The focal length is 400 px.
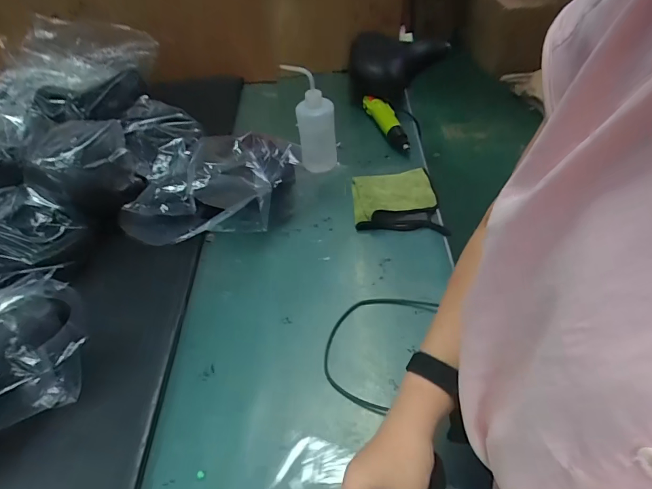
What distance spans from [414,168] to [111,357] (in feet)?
2.064

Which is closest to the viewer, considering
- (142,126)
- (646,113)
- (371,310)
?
(646,113)

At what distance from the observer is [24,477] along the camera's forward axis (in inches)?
18.84

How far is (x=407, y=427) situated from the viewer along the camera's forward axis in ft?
1.124

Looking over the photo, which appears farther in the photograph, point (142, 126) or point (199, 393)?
point (142, 126)

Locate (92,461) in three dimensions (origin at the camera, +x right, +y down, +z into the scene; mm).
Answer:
(-290, 269, 490)

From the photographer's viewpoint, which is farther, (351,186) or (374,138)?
(374,138)

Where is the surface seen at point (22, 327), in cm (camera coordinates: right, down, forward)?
(-34.7, 9.5, 45.2)

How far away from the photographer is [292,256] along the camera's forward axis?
0.699 metres

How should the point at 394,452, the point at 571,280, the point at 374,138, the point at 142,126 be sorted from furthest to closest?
the point at 374,138, the point at 142,126, the point at 394,452, the point at 571,280

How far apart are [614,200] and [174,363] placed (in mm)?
584

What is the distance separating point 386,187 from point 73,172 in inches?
21.32

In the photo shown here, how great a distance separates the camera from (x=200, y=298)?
66.0cm

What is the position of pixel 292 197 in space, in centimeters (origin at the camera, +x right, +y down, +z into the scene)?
(-6.4, -8.9, 74.7)

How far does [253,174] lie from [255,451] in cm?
39.4

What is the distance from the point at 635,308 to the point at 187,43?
1.232m

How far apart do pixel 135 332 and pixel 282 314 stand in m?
0.229

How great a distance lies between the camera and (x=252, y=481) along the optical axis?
1.557ft

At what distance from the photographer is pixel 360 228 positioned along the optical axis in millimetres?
724

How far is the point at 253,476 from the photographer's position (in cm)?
47.8

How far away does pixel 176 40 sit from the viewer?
3.641 feet

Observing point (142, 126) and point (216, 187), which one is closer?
point (216, 187)

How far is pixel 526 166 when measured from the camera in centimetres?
23.6
